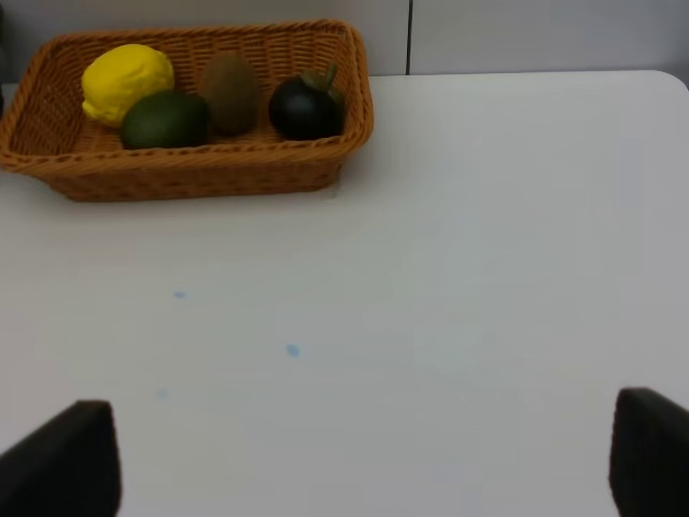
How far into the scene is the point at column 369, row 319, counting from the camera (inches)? 18.7 inches or so.
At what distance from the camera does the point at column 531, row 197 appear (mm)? It's about 561 millimeters away.
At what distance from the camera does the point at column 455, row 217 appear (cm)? It's about 54.7 centimeters away.
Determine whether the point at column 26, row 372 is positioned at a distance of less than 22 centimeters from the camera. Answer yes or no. No.
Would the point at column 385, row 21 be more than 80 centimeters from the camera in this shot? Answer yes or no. No.
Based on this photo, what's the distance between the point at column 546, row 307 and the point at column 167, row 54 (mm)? It's about 416 millimeters.
